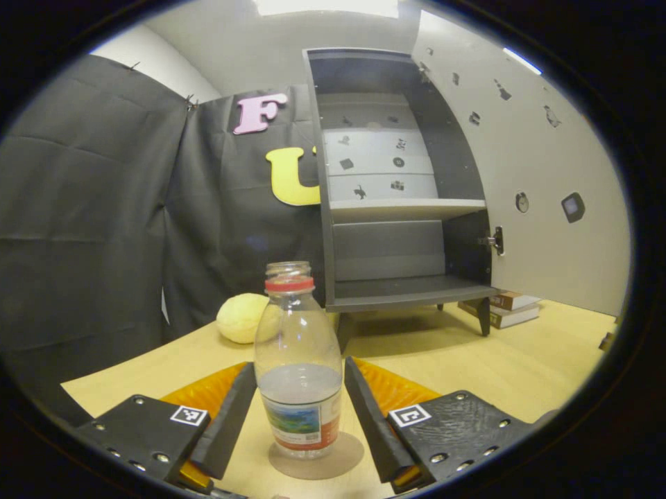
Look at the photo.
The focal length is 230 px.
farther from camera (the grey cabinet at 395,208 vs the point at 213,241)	the point at 213,241
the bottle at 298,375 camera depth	10.6 cm
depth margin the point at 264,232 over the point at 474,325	36.0 cm
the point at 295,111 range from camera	93.0 cm
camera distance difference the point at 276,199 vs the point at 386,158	15.6 cm
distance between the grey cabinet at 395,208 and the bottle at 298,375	42.5 cm
